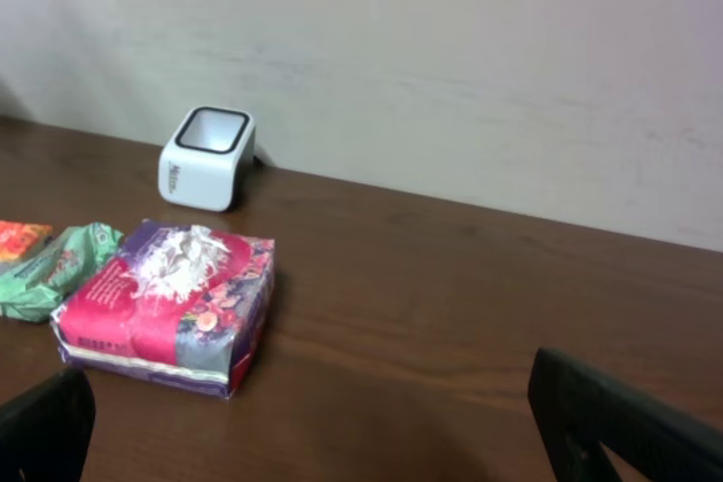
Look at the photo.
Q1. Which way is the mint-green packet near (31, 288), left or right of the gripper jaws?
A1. left

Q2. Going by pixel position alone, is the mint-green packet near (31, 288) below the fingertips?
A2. no

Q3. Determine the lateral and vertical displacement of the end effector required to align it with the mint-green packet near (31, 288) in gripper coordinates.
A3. left 7.5 in; down 3.4 in

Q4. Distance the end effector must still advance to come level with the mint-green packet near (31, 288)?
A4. 7.5 in

